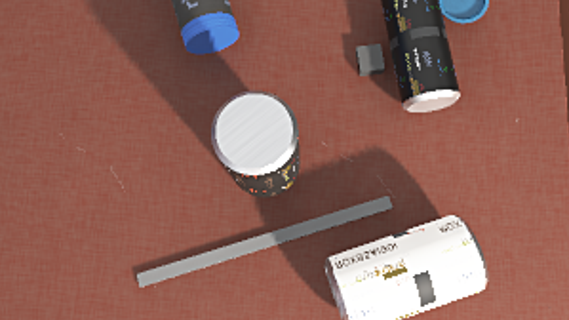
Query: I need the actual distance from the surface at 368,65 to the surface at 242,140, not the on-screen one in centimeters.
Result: 18.2
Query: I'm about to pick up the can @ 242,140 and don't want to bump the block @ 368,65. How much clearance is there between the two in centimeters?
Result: 9.2
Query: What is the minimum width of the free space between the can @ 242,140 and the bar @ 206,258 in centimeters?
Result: 3.1
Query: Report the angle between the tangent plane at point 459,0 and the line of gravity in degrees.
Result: 90
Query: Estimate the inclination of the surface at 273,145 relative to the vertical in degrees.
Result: 90
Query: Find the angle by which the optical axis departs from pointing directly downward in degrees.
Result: 12
